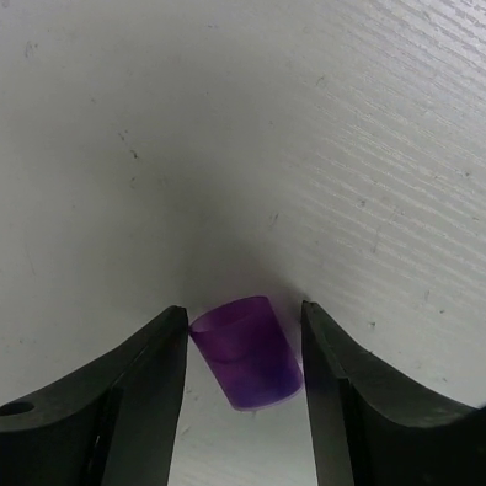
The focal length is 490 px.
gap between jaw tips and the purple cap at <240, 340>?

I estimate 0.010 meters.

